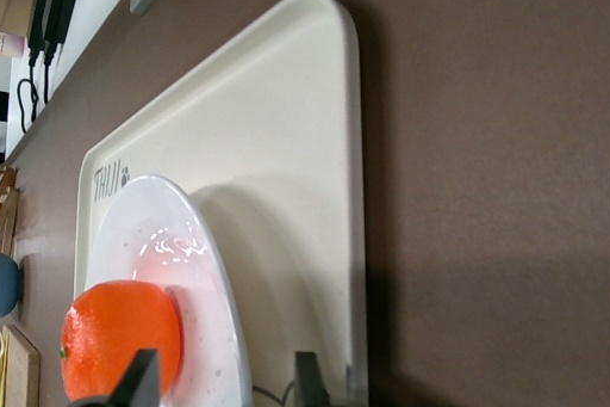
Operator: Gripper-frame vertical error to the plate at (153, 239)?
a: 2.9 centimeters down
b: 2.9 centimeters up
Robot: b: 2.9 centimeters up
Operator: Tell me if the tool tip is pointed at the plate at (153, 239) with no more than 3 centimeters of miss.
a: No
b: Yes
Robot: a: No
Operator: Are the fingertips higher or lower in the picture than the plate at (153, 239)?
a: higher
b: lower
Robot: b: lower
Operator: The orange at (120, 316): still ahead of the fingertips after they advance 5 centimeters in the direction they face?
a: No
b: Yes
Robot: b: Yes
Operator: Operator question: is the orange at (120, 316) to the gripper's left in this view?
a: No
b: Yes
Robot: b: Yes
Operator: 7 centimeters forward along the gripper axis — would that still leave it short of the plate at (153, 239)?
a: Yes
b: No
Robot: a: Yes
